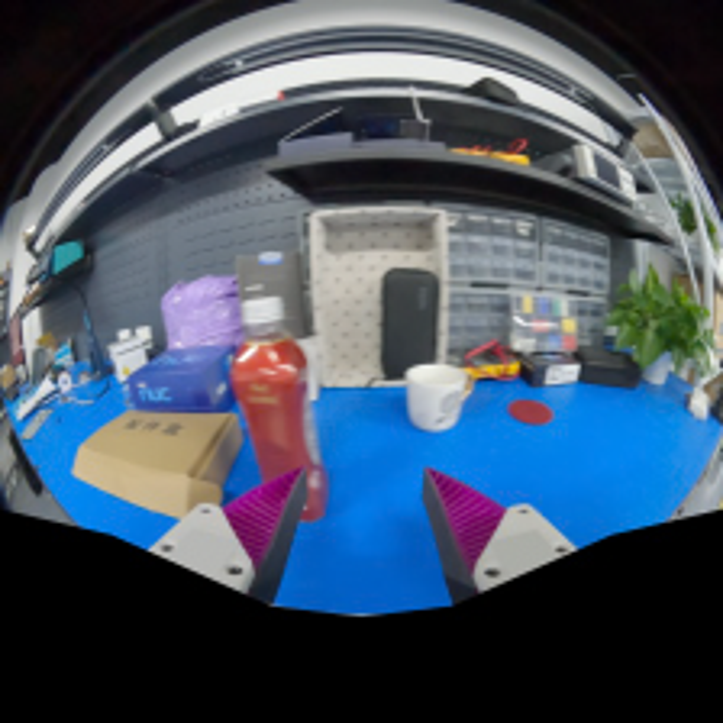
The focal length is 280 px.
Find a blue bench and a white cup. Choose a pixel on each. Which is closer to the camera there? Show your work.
Blue bench: pixel (388, 485), depth ≈ 31.8 cm
White cup: pixel (437, 398), depth ≈ 38.5 cm
Depths: 31.8 < 38.5
Closer: blue bench
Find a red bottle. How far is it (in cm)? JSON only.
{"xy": [275, 405], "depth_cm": 21.7}
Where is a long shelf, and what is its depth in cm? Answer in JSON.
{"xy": [453, 156], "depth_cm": 40.9}
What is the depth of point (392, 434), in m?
0.42
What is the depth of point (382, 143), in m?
0.42
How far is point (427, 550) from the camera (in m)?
0.22
